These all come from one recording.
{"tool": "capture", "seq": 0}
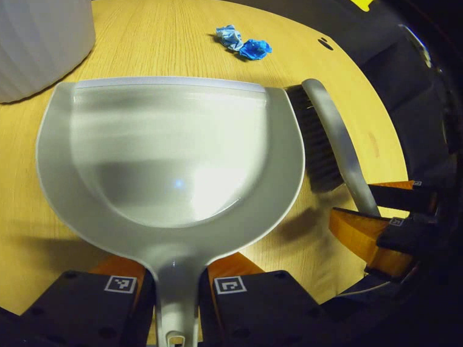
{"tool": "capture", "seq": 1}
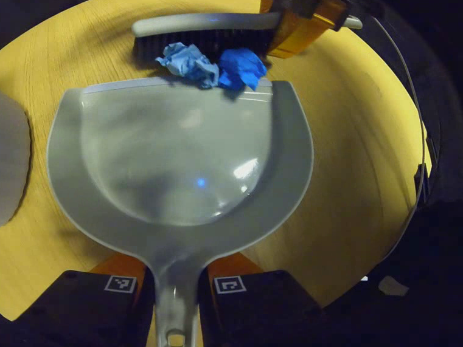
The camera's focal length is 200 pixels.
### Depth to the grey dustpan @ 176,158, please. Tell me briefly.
Close to 136mm.

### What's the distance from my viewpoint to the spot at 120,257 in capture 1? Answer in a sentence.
It's about 92mm away.

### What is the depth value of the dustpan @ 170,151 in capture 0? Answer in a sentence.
It's roughly 140mm from the lens.

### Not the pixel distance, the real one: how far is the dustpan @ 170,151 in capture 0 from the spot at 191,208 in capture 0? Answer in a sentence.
That's roughly 51mm.

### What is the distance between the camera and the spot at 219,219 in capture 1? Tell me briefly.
Close to 138mm.

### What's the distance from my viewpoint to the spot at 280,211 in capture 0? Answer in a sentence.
It's about 129mm away.

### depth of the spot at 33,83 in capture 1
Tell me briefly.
Around 101mm.

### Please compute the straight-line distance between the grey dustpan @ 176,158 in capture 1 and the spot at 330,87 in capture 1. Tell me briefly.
~193mm

